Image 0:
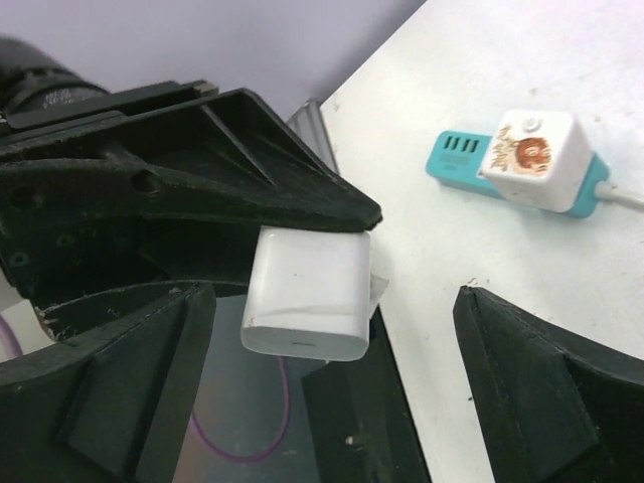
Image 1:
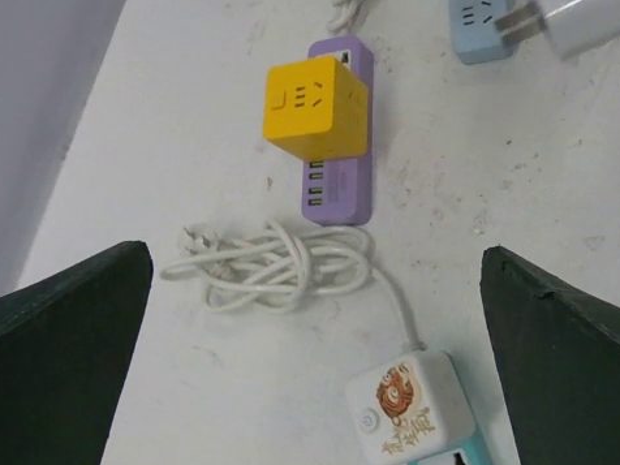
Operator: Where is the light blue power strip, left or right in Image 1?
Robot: right
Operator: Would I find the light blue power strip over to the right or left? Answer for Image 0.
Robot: right
